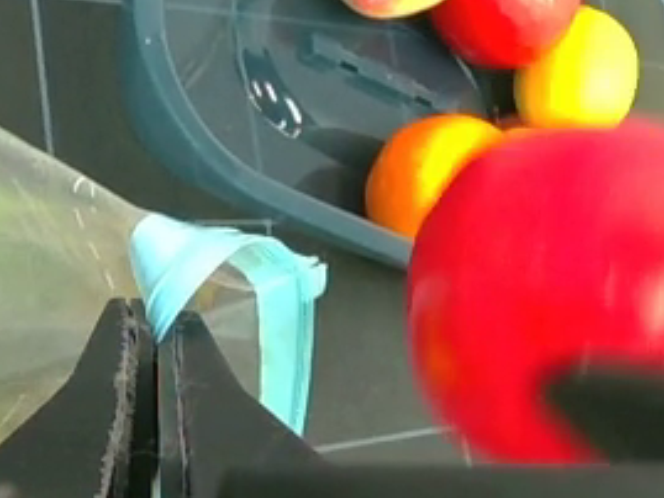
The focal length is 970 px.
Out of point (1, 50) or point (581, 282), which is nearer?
point (581, 282)

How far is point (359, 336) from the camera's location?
48.6cm

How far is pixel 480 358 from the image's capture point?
196 mm

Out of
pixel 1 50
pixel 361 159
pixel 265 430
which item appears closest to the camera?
pixel 265 430

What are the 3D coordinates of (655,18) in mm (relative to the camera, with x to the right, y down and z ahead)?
(187, -136, 597)

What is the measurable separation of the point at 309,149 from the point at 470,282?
301mm

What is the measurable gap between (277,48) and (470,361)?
0.324 meters

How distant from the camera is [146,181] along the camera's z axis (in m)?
0.428

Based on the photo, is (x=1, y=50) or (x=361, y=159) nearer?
(x=1, y=50)

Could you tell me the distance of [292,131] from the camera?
0.486m

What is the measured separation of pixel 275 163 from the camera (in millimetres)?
474

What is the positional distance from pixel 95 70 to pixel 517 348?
289 millimetres

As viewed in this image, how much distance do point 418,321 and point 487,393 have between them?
0.022m

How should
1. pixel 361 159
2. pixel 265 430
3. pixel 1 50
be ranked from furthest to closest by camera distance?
pixel 361 159
pixel 1 50
pixel 265 430

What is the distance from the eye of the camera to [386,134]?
1.720ft

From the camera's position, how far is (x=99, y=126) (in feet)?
1.372

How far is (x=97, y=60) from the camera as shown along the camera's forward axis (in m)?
0.424

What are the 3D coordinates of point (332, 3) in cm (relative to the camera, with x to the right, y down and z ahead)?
(-0.1, -13.2, 52.1)

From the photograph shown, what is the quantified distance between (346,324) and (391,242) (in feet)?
0.229

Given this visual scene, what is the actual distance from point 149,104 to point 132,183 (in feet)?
0.215

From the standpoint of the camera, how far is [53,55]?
1.347 feet

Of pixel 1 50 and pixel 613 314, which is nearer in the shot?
pixel 613 314

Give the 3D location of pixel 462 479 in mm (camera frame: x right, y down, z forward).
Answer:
(5, 8, 36)
